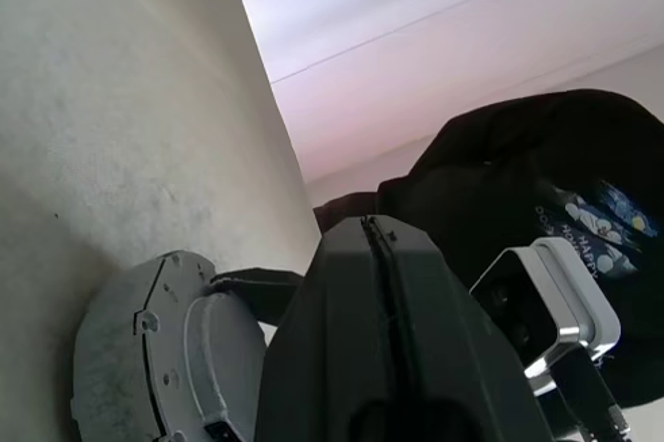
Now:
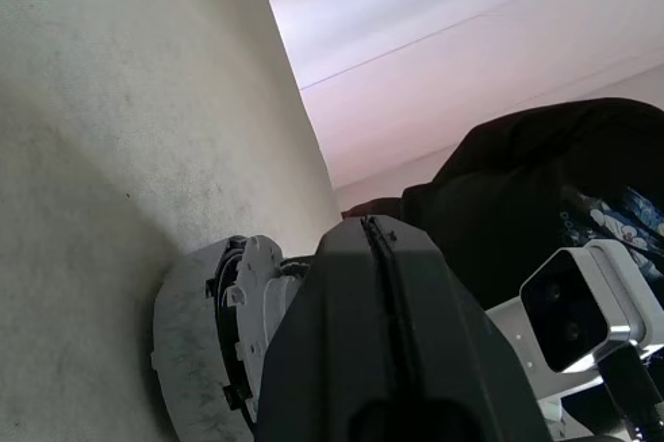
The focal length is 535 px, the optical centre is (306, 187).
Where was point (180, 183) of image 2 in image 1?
[126, 194]
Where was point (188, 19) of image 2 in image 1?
[144, 12]
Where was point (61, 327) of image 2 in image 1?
out of view
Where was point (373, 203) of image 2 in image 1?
[348, 198]
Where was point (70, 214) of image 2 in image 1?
out of view
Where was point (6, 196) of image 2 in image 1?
out of view
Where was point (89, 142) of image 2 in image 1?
[7, 157]
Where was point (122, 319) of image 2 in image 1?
[40, 362]
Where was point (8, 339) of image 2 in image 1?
out of view
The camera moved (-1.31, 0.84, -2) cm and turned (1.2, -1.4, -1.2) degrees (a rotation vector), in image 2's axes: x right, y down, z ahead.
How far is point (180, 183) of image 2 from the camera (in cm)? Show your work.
Match in image 1: (126, 194)
Lens distortion: small
Corrected for the turn = (126, 194) rotated by (-1.2, 1.4, 1.2) degrees = (140, 202)
Disparity in x = 140 - 180 = -40 px
Pixels from centre = 140 - 306 = -166 px
Depth = (focal length · move right - pixels from centre · move ahead) / disparity = (535 · (-1.31) - (-166) · (-2)) / (-40) = (-700.85 - 332) / (-40) = -1032.85 / (-40) = 25.8 cm
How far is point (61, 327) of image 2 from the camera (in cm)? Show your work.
Match in image 1: out of view, so can't triangulate
Depth by eye ≈ 14.2 cm
